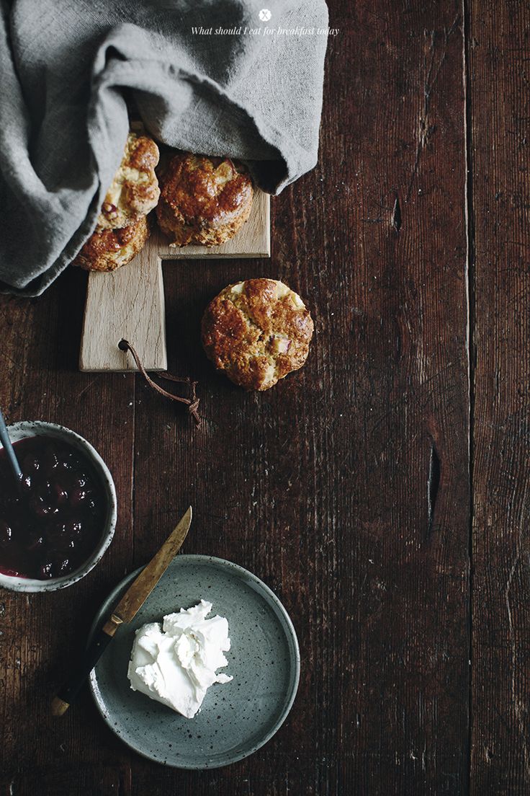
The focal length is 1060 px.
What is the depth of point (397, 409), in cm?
77.7
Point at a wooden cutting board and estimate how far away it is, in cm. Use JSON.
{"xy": [145, 295], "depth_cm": 75.1}
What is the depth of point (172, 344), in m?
0.771
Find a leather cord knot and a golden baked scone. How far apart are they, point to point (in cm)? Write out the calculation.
Leather cord knot: at (168, 378), depth ≈ 76.1 cm
Golden baked scone: at (256, 332), depth ≈ 74.3 cm
Offset across the image ≈ 7.2 cm
Depth offset = 76.1 - 74.3 = 1.8 cm
Total distance = √(offset across the image² + depth offset²) = √(7.2² + 1.8²) = 7.4 cm
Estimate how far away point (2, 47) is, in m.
0.681
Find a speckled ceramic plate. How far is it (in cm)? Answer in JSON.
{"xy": [223, 704], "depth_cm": 75.7}
